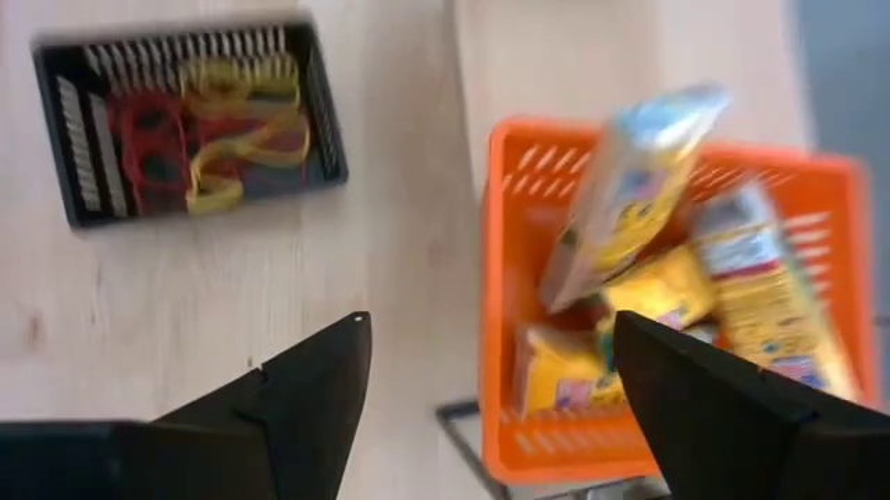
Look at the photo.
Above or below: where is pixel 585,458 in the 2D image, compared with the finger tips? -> In the 2D image, pixel 585,458 is below the finger tips.
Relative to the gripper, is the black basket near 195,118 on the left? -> Yes
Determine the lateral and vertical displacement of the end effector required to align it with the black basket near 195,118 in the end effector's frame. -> You'd move 184 mm left and 34 mm up.
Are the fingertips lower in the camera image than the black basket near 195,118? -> Yes.
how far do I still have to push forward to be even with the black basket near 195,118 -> 223 mm ahead.
